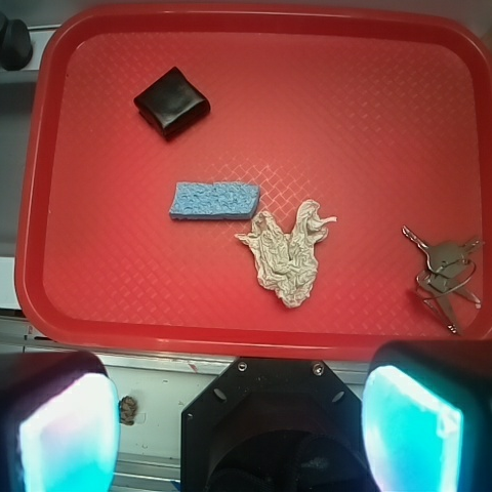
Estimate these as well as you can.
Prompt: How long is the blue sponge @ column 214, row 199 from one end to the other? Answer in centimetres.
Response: about 6.9 cm

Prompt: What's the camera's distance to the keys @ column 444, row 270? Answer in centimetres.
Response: about 27.1 cm

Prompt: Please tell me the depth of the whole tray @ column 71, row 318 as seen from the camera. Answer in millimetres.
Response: about 283 mm

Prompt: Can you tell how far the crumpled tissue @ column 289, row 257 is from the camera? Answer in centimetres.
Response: about 25.9 cm

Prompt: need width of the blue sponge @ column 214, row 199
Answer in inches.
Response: about 1.2 in

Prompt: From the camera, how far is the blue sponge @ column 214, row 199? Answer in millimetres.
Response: about 272 mm

